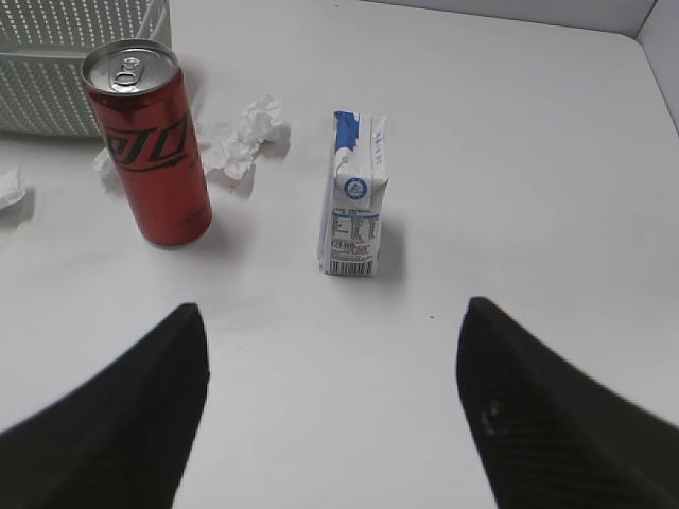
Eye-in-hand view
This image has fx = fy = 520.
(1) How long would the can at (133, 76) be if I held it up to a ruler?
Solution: Approximately 145 millimetres
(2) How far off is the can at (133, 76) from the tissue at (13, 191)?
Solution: Approximately 176 millimetres
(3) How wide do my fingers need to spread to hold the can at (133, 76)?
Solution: Approximately 53 millimetres
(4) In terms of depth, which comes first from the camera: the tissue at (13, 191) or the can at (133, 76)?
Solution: The can
